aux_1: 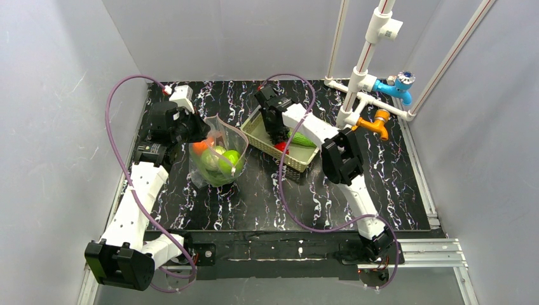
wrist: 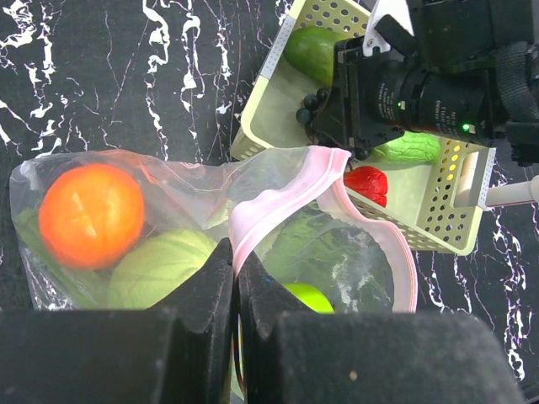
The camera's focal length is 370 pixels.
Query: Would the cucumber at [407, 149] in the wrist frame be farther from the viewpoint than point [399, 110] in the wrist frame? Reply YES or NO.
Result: YES.
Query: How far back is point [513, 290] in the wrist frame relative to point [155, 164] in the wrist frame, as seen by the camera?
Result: ~7.3 inches.
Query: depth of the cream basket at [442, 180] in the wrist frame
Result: ~19.5 inches.
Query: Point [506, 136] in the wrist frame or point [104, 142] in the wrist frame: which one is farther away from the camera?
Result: Point [104, 142] in the wrist frame.
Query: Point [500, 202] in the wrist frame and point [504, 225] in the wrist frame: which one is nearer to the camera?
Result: Point [500, 202] in the wrist frame.
